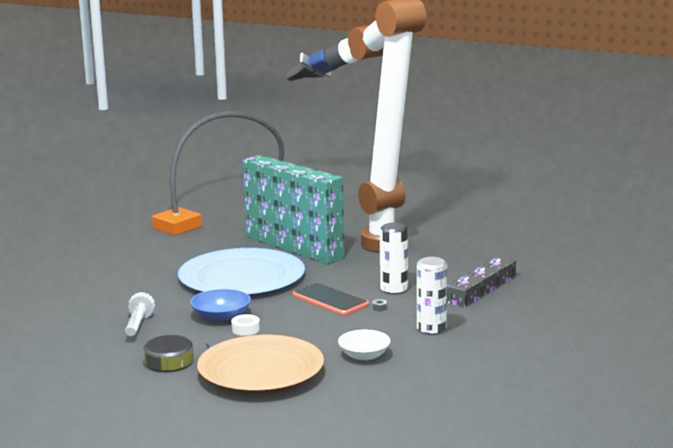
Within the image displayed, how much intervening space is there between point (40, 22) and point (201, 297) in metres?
3.364

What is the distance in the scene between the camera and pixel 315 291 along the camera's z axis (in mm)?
2442

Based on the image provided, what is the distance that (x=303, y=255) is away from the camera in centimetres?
264.3

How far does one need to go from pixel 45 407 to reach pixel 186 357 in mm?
254

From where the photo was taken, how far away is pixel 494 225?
110.62 inches

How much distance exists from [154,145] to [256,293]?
115.8cm

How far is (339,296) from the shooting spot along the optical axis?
241.6 cm

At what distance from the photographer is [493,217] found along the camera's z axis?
9.397 feet

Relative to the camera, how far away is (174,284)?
8.242 ft

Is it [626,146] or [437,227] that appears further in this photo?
[626,146]

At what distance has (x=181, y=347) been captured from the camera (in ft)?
7.037

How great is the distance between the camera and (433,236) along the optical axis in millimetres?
2752

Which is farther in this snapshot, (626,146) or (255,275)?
(626,146)

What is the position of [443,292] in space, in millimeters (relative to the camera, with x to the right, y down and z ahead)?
(192, 124, 2237)

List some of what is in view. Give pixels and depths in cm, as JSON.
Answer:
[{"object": "box", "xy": [480, 281], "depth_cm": 240.2}, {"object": "bowl", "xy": [220, 304], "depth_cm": 238.9}]

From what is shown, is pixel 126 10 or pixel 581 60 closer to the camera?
pixel 581 60

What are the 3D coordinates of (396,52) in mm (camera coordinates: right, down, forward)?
(120, -342, 2487)

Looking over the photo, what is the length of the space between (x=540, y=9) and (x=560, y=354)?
2721 mm
